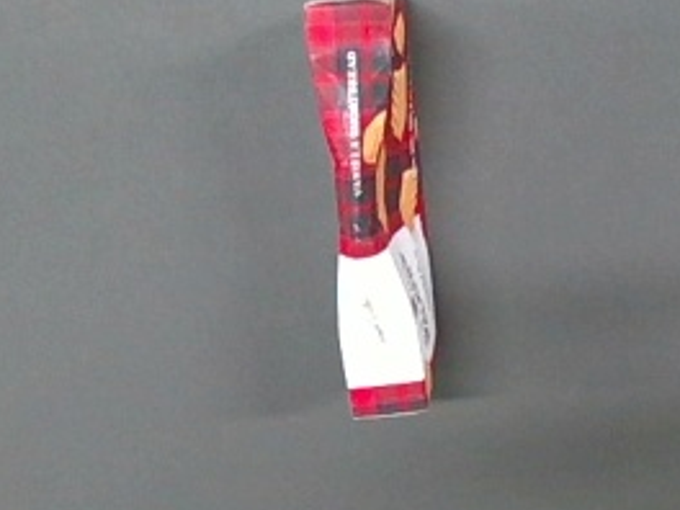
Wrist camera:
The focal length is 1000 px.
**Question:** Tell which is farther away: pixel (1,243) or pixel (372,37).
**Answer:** For pixel (1,243) versus pixel (372,37), the deeper object is pixel (1,243).

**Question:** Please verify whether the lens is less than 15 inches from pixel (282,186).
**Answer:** No.

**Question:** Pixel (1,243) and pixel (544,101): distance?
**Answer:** As the crow flies, pixel (1,243) to pixel (544,101) is 13.2 inches.

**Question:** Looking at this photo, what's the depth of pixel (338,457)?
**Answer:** Seen from the camera, pixel (338,457) lies at a depth of 25.3 inches.

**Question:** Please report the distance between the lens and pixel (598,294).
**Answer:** The image puts pixel (598,294) at a depth of 23.7 inches.

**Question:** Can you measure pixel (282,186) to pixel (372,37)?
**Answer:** The real-world distance between pixel (282,186) and pixel (372,37) is approximately 5.9 inches.

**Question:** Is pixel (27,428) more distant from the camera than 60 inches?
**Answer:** No.

